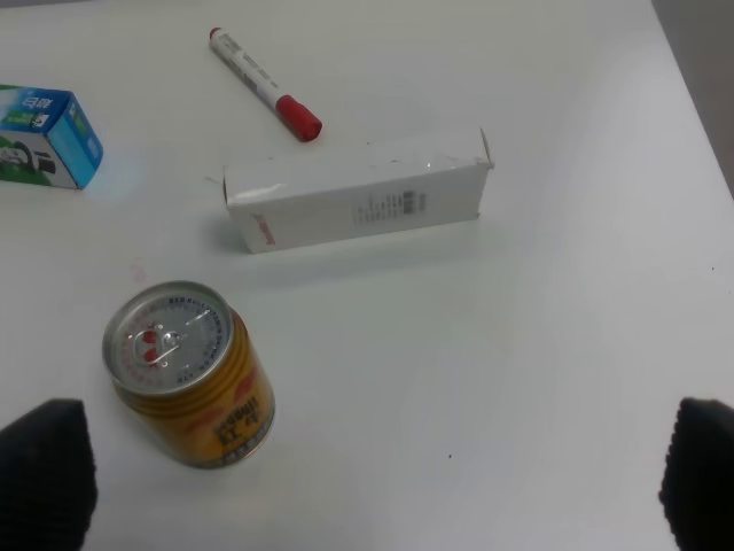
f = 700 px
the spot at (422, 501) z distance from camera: 36.4cm
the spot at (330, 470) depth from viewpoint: 37.6cm
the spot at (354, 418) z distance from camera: 39.2cm
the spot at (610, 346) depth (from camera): 41.2cm
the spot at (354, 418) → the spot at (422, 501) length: 5.9cm
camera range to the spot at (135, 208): 49.0cm
